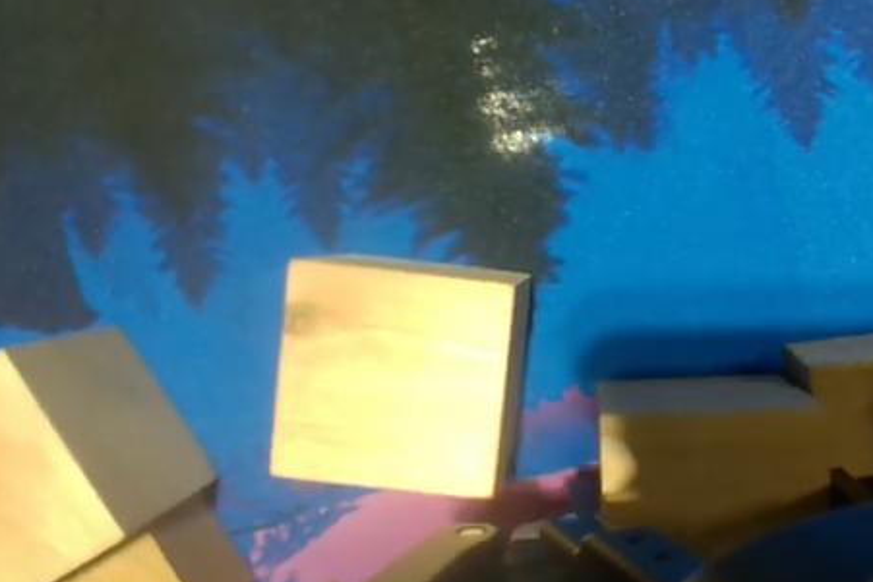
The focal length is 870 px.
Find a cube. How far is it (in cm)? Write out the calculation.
Location: (403, 343)
Edges: (390, 487), (412, 262)
Size in pixels = sqrt((412 - 390)**2 + (487 - 262)**2) = 226 px
Physical size ~ 5.0 cm
Depth = focal length * physical size / size in pixels = 870 * 5.0 / 226 = 19.2 cm
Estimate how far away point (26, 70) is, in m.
0.237
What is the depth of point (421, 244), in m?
0.238
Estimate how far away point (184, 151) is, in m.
0.238
